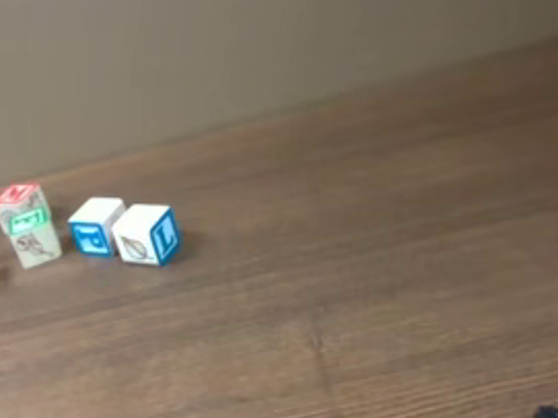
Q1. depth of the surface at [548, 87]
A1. 56.5 cm from the camera.

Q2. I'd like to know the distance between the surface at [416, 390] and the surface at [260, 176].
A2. The distance is about 24.9 cm.

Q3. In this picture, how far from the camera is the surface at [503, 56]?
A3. I'd say 63.9 cm.

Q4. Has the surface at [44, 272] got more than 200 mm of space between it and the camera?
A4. Yes.

